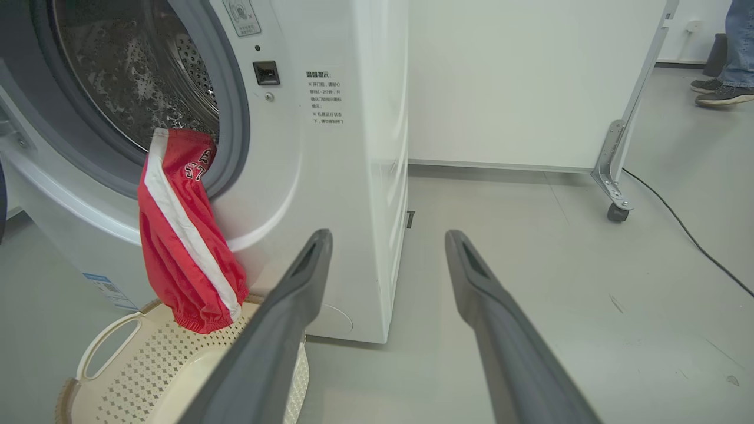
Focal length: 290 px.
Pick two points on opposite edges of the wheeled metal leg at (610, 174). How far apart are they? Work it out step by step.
Physical span ≈ 25.1 cm
Edges: (607, 135), (614, 221)
Span in pixels = √((614 - 607)² + (221 - 135)²) = 86 px
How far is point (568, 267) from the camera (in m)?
0.67
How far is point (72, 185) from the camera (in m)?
0.40
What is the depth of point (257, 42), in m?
0.25
